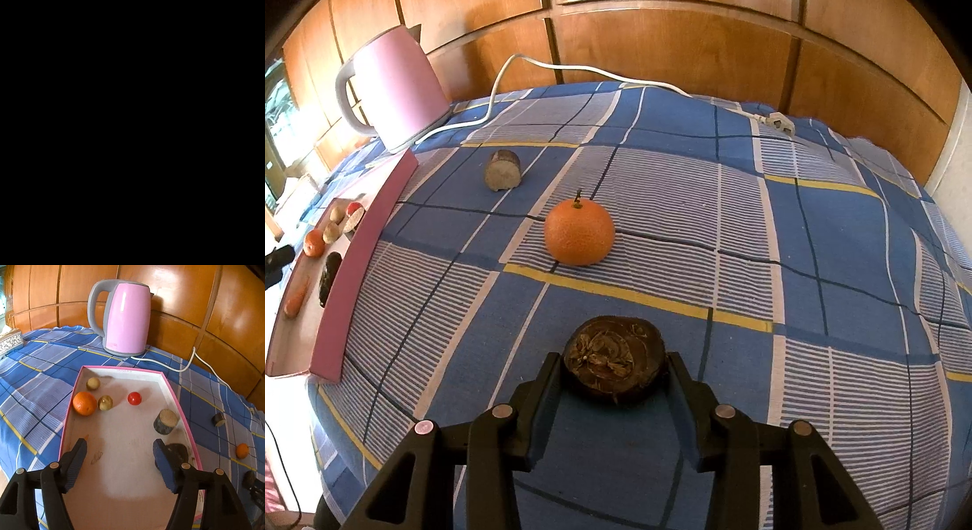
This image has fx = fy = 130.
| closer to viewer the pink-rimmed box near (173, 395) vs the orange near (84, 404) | orange |
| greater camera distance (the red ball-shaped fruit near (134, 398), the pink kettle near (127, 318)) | pink kettle |
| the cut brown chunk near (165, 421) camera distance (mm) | 190 |
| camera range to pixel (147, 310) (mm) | 300 |
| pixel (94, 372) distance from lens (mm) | 263 |
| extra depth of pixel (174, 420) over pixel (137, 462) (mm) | 35 |
